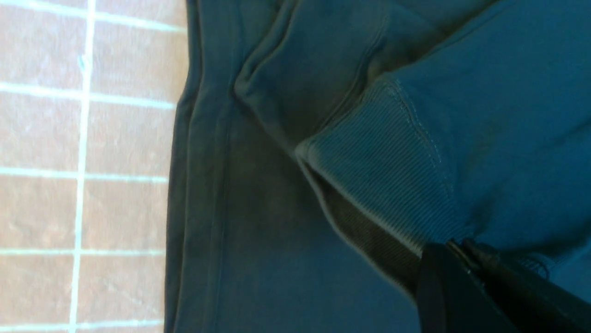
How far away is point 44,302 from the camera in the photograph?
0.671 feet

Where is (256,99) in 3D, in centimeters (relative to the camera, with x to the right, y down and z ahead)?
(-2.2, -3.8, 22.0)

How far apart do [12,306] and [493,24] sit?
0.297m

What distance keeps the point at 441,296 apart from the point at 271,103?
150 millimetres

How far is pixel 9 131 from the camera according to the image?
0.192 meters

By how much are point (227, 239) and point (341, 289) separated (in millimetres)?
74

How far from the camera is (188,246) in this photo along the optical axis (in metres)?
0.221

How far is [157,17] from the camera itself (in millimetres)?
209

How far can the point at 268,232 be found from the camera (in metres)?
0.232

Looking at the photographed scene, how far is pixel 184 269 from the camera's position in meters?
0.222

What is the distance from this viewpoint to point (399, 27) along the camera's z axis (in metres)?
0.237

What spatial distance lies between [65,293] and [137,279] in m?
0.034

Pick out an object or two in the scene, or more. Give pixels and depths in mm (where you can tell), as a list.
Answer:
- tablecloth [41,139]: 196 mm
- ribbed cuff [383,162]

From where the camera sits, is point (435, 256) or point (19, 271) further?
point (19, 271)

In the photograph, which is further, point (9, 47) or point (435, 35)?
point (435, 35)

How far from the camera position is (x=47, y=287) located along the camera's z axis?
0.671 feet

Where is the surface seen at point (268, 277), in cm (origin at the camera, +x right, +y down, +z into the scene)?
(-1.6, 5.9, 23.3)

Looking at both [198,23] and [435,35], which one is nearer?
[198,23]
